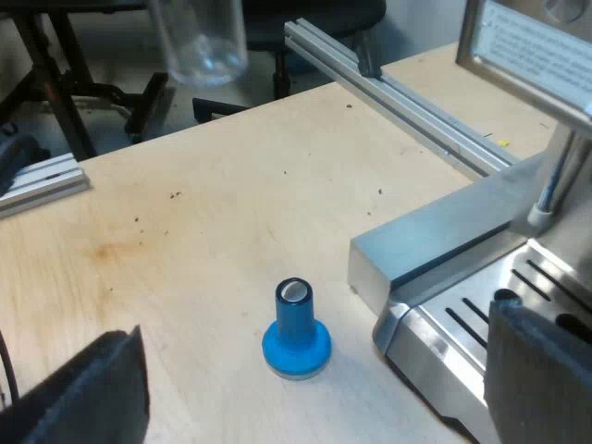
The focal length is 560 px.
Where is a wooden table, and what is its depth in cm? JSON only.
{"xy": [185, 230], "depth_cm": 51.4}
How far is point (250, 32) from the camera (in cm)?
133.6
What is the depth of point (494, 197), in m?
0.47
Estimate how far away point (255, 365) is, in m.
0.41
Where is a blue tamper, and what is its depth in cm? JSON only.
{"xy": [296, 333], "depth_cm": 38.5}
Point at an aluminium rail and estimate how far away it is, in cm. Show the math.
Location: (397, 92)
Opposite edges: (384, 117), (405, 87)
Size in pixels = √((405 − 384)² + (117 − 87)²) = 37 px
Real size ≈ 3.9 cm
Depth = focal length × real size / size in pixels = 560 × 3.9 / 37 = 59.0 cm
